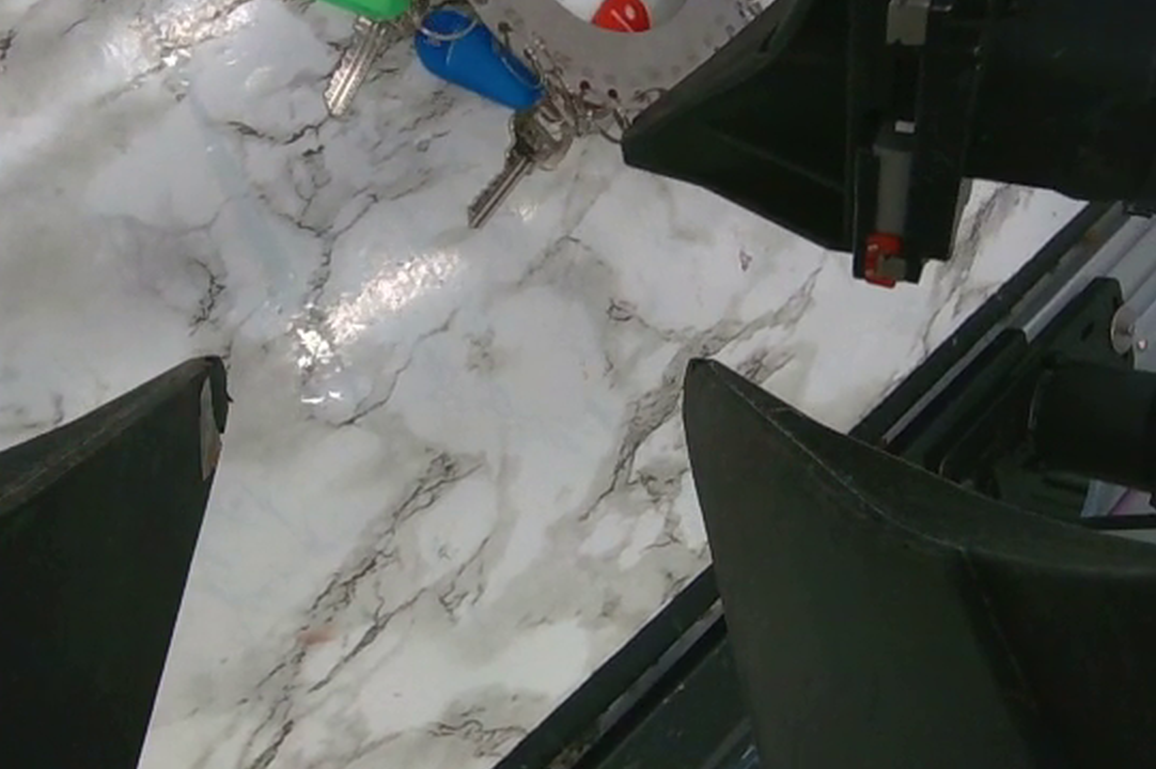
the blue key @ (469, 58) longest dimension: 4.5 cm
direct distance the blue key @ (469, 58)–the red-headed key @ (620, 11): 6.8 cm
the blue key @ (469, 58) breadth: 1.8 cm
